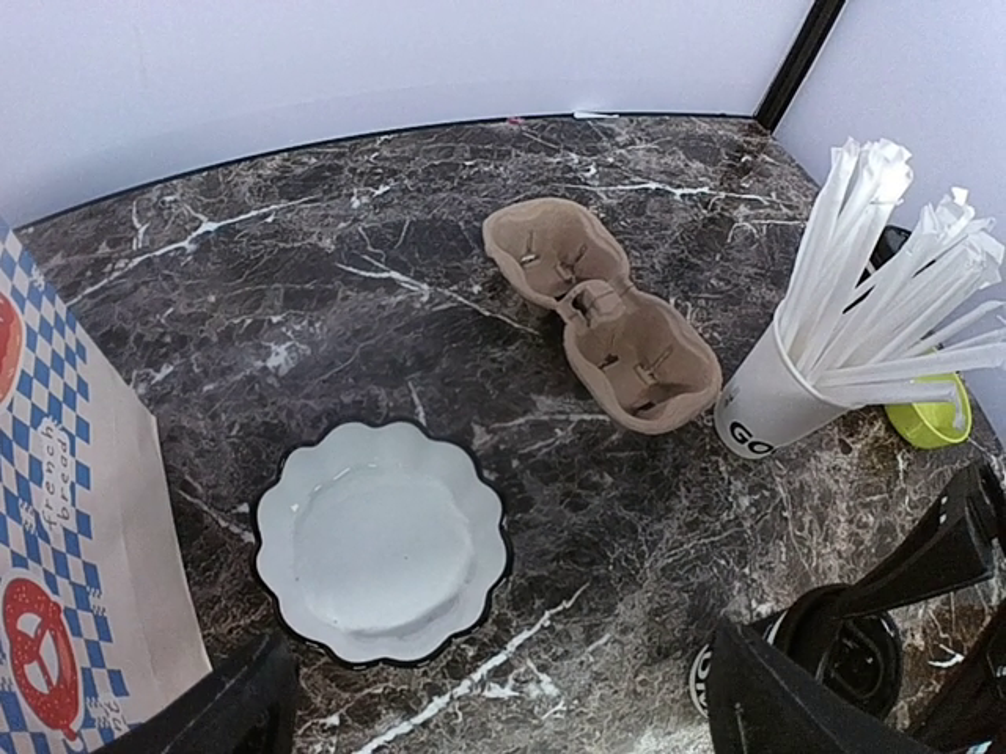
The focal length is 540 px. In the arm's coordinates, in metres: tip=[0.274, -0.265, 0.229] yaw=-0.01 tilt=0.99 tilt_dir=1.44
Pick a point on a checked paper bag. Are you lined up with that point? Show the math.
Checked paper bag: at (63, 519)
Going straight down, the gripper lands at: (430, 675)
Offset right in the image ≈ -0.163 m
Offset up in the image ≈ 0.038 m
Image right, in the arm's axes = (cos(yaw), sin(yaw)) = (cos(-0.01), sin(-0.01)) = (1.000, -0.010)
Image up, in the arm's axes = (-sin(yaw), cos(yaw)) = (0.010, 1.000)
Move = offset right × image right + offset up × image up = -0.163 × (1.000, -0.010) + 0.038 × (0.010, 1.000) = (-0.163, 0.040) m
Target = tip + move = (0.274, -0.265) + (-0.163, 0.040) = (0.111, -0.225) m
Length of the move = √((-0.163)² + 0.040²) = 0.168 m
Lined up (within 0.02 m)? 0.168 ≥ 0.02, so no
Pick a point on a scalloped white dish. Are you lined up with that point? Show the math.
Scalloped white dish: at (382, 539)
Going straight down, the gripper lands at: (430, 675)
Offset right in the image ≈ -0.031 m
Offset up in the image ≈ 0.080 m
Image right, in the arm's axes = (cos(yaw), sin(yaw)) = (cos(-0.01), sin(-0.01)) = (1.000, -0.010)
Image up, in the arm's axes = (-sin(yaw), cos(yaw)) = (0.010, 1.000)
Move = offset right × image right + offset up × image up = -0.031 × (1.000, -0.010) + 0.080 × (0.010, 1.000) = (-0.030, 0.080) m
Target = tip + move = (0.274, -0.265) + (-0.030, 0.080) = (0.244, -0.185) m
Length of the move = √((-0.030)² + 0.080²) = 0.085 m
Lined up (within 0.02 m)? 0.085 ≥ 0.02, so no
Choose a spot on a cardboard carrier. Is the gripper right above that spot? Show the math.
Cardboard carrier: at (605, 314)
Going straight down, the gripper lands at: (430, 675)
Offset right in the image ≈ 0.111 m
Offset up in the image ≈ 0.234 m
Image right, in the arm's axes = (cos(yaw), sin(yaw)) = (cos(-0.01), sin(-0.01)) = (1.000, -0.010)
Image up, in the arm's axes = (-sin(yaw), cos(yaw)) = (0.010, 1.000)
Move = offset right × image right + offset up × image up = 0.111 × (1.000, -0.010) + 0.234 × (0.010, 1.000) = (0.113, 0.233) m
Target = tip + move = (0.274, -0.265) + (0.113, 0.233) = (0.387, -0.032) m
Length of the move = √(0.113² + 0.233²) = 0.259 m
Lined up (within 0.02 m)? 0.259 ≥ 0.02, so no
